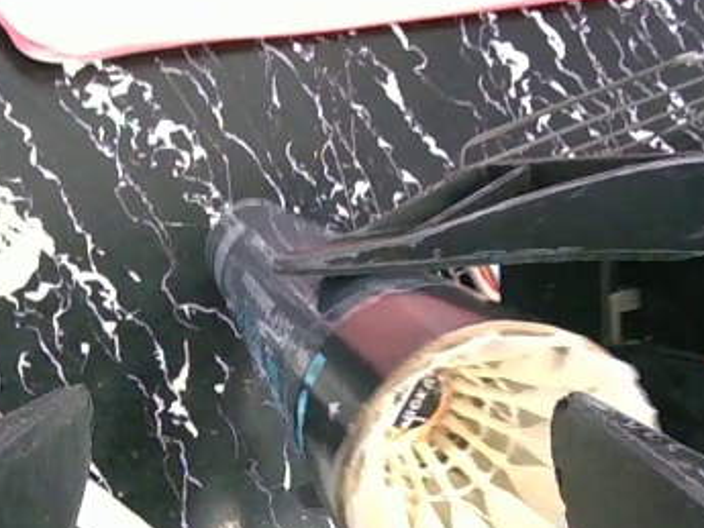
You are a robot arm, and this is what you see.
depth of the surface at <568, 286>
Around 23.5 centimeters.
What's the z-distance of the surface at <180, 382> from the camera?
Somewhere near 51.6 centimeters.
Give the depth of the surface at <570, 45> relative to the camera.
Its depth is about 74.0 centimeters.
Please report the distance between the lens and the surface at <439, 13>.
Somewhere near 69.4 centimeters.
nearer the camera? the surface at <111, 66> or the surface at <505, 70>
That's the surface at <111, 66>.
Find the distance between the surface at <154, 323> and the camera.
52.6 centimeters.
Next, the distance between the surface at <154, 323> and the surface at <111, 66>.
The distance is about 20.2 centimeters.
